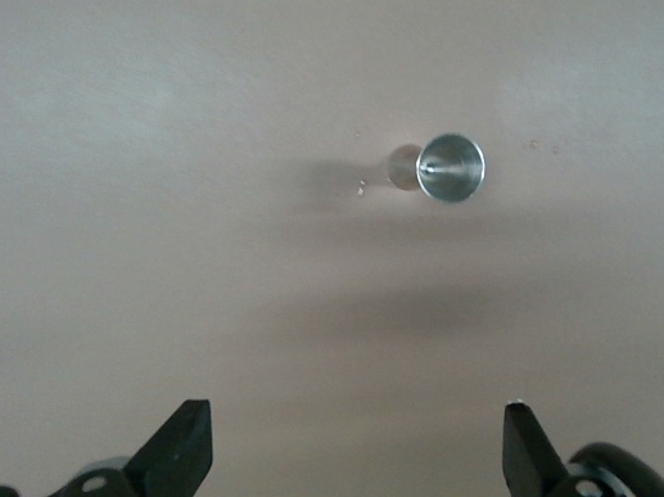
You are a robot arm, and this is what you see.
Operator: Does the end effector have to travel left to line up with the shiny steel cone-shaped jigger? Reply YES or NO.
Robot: NO
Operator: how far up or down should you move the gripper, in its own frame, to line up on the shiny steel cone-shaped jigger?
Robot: 98mm up
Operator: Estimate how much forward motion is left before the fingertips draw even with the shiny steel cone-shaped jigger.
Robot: 191mm
